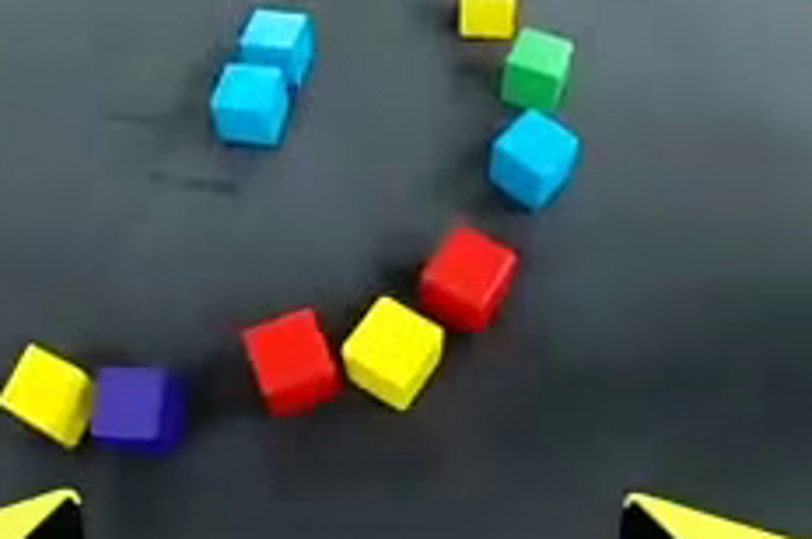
In this photo, the way the yellow cube at <397, 344> must go, left or right, to reach the small green cube at <537, 64> is right.
The vertical direction in the picture that takes the yellow cube at <397, 344> to the small green cube at <537, 64> is up.
The yellow cube at <397, 344> is the target; the vertical direction the blue cube at <537, 152> needs to travel in the image is down.
The yellow cube at <397, 344>, when compared with the blue cube at <537, 152> in the photo, sits on the left.
If the robot picked up the red cube at <295, 369>, it would carry it to the blue cube at <537, 152> by moving it to the right in the frame.
